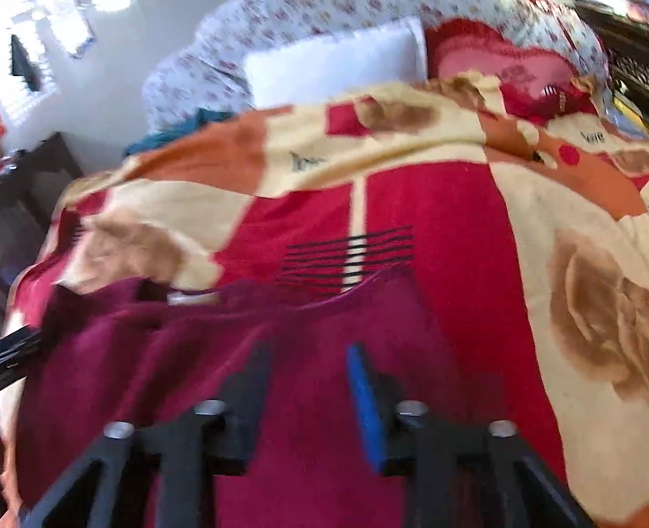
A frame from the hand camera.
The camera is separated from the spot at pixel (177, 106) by 27.7 in.
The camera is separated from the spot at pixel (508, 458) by 2.1 in.
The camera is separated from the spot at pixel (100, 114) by 41.8 in.
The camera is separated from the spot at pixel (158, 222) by 12.0 in.
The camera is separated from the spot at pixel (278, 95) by 22.8 in.
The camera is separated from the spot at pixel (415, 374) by 5.4 in.
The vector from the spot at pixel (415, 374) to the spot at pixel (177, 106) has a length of 34.5 in.
